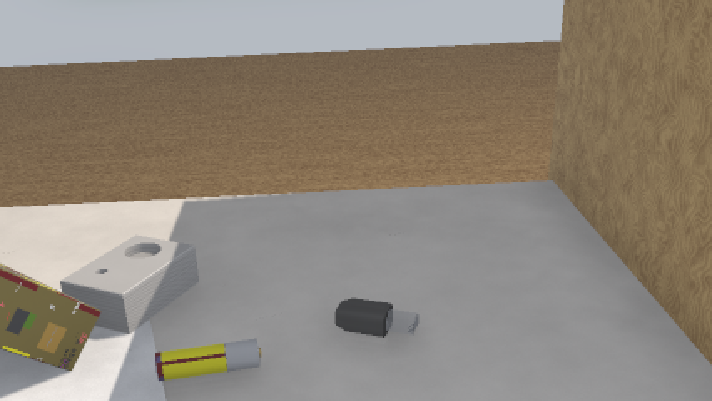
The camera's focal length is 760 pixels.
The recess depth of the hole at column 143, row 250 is 6 millimetres.
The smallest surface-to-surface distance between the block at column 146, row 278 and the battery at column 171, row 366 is 44 millimetres.
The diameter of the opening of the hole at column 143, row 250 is 22 millimetres.
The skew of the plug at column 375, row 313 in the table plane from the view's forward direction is 72 deg.
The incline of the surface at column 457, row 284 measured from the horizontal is 0 deg.
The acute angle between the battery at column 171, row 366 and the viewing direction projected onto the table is 77 deg.
